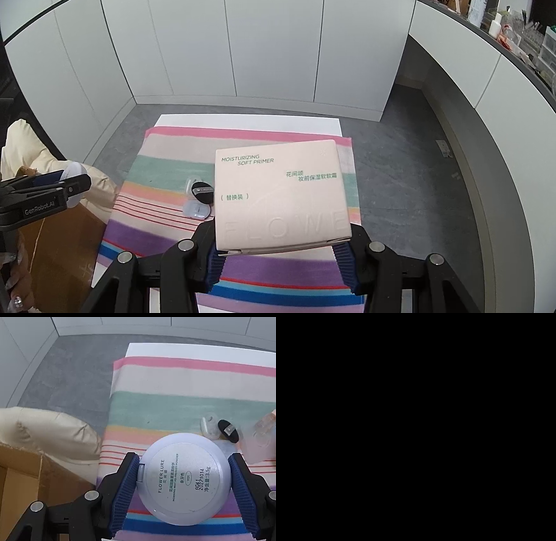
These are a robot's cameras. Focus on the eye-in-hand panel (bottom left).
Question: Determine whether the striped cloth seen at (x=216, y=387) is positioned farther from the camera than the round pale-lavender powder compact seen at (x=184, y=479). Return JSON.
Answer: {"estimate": true}

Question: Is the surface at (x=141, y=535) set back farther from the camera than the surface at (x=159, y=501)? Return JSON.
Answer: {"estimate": true}

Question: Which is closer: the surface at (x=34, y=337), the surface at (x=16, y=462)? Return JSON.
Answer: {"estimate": "surface at (x=16, y=462)"}

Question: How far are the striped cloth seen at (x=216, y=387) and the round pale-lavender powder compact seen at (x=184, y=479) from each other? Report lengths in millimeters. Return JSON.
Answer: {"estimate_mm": 365}

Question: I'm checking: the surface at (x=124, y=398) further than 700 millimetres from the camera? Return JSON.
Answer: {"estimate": false}

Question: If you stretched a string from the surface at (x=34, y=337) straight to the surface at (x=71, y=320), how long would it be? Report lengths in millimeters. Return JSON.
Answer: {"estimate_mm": 296}

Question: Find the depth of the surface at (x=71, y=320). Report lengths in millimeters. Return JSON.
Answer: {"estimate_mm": 1203}

